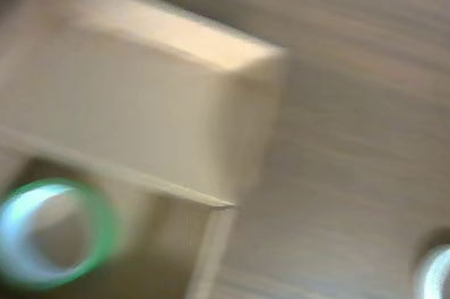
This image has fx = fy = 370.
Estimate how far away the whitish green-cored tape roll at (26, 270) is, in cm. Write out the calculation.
Actual size ~ 9.8 cm
Edges: (27, 184), (69, 281)
Apparent size = sqrt((69 - 27)**2 + (281 - 184)**2) = 106 px
Distance from the camera = focal length * actual size / apparent size = 370 * 9.8 / 106 = 34.2 cm
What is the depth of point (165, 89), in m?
0.311
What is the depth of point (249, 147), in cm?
30.6
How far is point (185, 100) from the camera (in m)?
0.311
